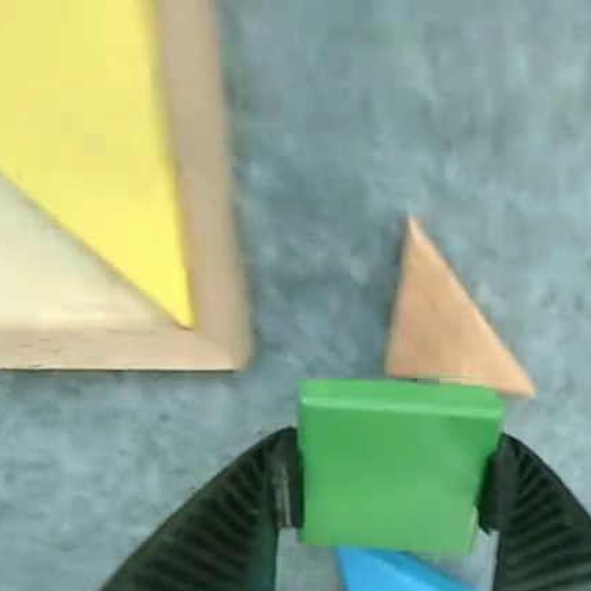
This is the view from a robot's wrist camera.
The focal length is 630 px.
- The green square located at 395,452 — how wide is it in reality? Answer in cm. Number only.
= 3
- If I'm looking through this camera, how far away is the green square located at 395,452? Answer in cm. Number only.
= 12
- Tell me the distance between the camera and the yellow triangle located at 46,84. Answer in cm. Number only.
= 12
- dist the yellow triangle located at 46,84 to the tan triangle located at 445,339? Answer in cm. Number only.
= 9
